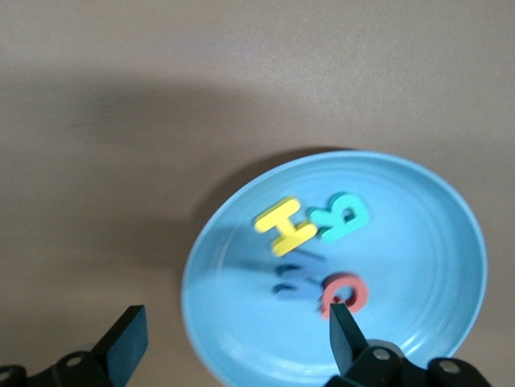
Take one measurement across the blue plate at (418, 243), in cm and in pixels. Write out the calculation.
Physical size ~ 18.9 cm
Opposite edges: (181, 296), (483, 238)
Size in the image = sqrt((483 - 181)**2 + (296 - 238)**2) = 308 px
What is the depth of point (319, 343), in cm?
23.3
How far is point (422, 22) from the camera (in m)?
0.174
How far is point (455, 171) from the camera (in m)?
0.201
